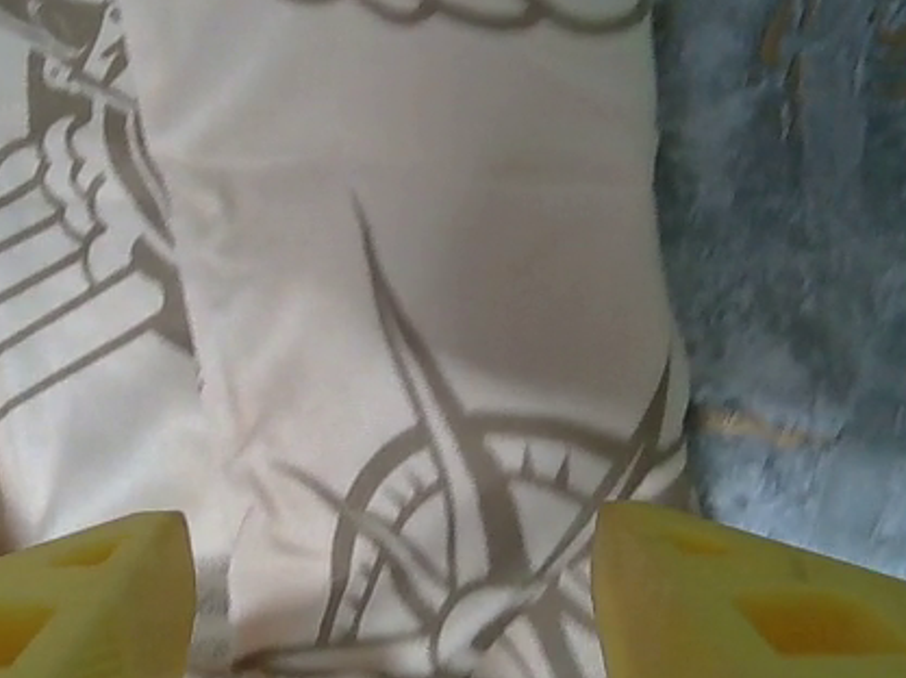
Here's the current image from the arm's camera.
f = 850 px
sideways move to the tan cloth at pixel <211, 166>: Left by 2.7 centimetres.
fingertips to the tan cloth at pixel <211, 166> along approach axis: 5.1 centimetres.
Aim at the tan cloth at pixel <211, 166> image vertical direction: Up.
